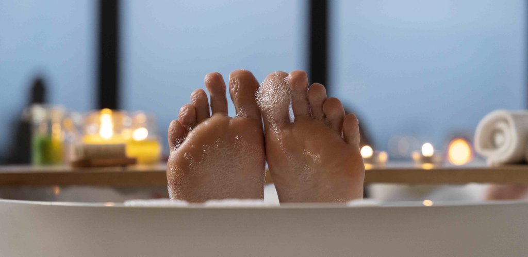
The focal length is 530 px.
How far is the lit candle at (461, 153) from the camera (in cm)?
184.8
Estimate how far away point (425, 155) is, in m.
1.203
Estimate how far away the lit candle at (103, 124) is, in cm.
137.3
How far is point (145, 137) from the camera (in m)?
1.375
